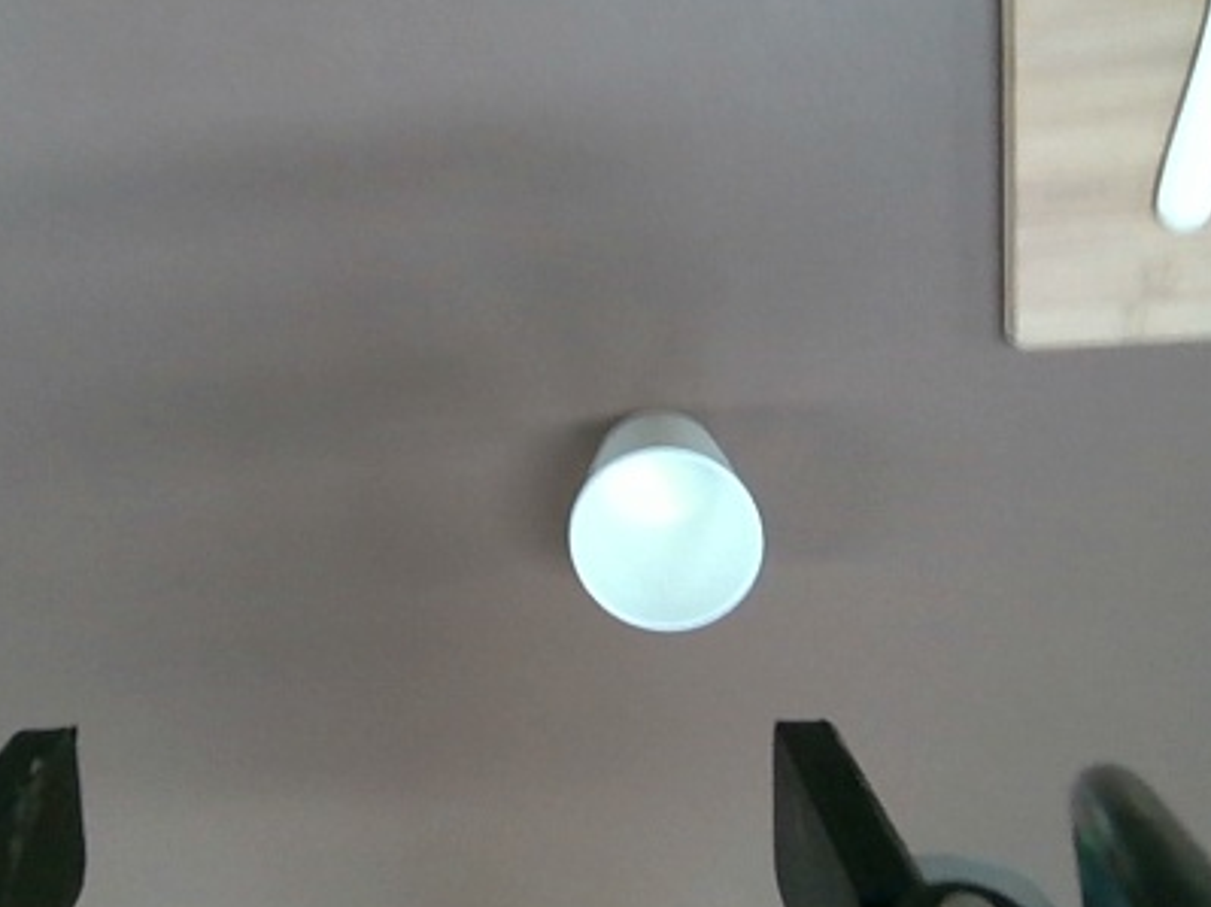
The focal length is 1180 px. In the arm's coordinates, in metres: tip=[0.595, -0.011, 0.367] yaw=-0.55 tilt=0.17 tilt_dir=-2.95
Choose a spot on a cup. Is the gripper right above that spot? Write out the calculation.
Cup: pixel (663, 535)
Where the gripper would land: (574, 261)
Offset right in the picture: about 0.040 m
Offset up in the picture: about -0.106 m
Picture right, in the arm's axes = (cos(yaw), sin(yaw)) = (cos(-0.55), sin(-0.55)) = (0.853, -0.523)
Picture up, in the arm's axes = (-sin(yaw), cos(yaw)) = (0.523, 0.853)
Move = offset right * picture right + offset up * picture up = 0.040 * (0.853, -0.523) + (-0.106) * (0.523, 0.853) = (-0.021, -0.111) m
New position = tip + move = (0.595, -0.011) + (-0.021, -0.111) = (0.574, -0.122) m
Distance to move = sqrt((-0.021)^2 + (-0.111)^2) = 0.113 m
Lined up (within 0.02 m)? 0.113 >= 0.02, so no
